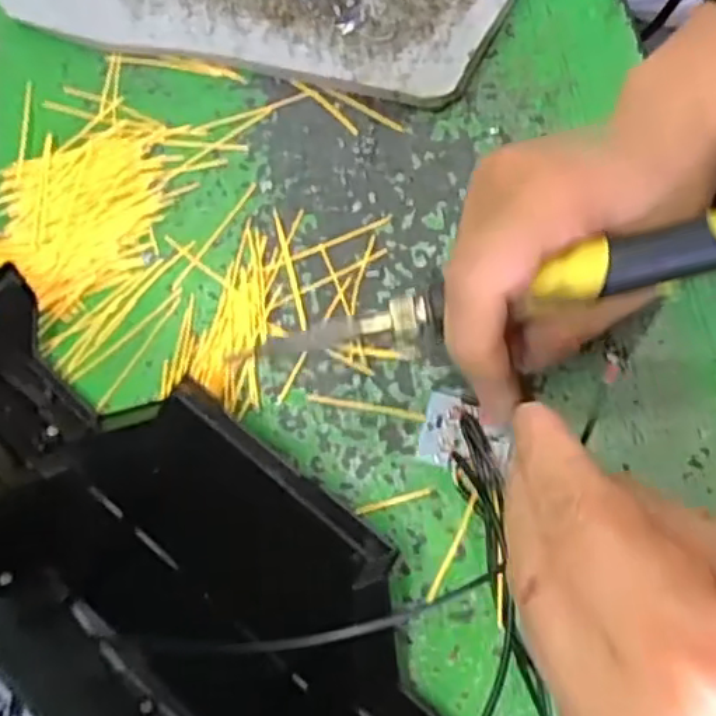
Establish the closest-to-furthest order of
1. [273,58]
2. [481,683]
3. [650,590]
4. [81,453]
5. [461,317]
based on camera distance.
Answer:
[650,590] < [461,317] < [481,683] < [81,453] < [273,58]

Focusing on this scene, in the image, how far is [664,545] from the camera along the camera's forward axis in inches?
6.27

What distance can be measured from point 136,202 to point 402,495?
16.0cm

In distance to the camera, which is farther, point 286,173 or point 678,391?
point 286,173

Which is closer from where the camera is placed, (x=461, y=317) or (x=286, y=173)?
(x=461, y=317)

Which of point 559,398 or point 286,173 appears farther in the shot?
point 286,173

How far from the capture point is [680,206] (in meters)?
0.241

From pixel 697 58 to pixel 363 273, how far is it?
0.492 feet

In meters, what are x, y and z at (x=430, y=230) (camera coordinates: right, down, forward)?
(0.029, -0.051, 0.315)

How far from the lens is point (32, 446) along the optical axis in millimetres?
299

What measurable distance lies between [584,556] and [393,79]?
22.0 centimetres

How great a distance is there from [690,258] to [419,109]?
0.468 feet

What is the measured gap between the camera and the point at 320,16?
332 millimetres

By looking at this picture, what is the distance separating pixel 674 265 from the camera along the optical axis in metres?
0.230

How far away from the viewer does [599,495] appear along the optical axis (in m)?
0.170

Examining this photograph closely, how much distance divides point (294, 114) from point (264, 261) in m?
0.068

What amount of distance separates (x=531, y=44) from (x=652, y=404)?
16.2cm

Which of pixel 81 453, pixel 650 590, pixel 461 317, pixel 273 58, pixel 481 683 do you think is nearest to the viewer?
pixel 650 590

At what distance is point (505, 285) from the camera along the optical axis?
0.733 ft

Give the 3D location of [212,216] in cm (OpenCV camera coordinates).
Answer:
(-5.8, -5.9, 33.2)

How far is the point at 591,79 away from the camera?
31.5 cm

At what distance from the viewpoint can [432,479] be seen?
29.1 cm

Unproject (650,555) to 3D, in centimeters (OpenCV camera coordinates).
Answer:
(5.8, 3.9, 15.7)
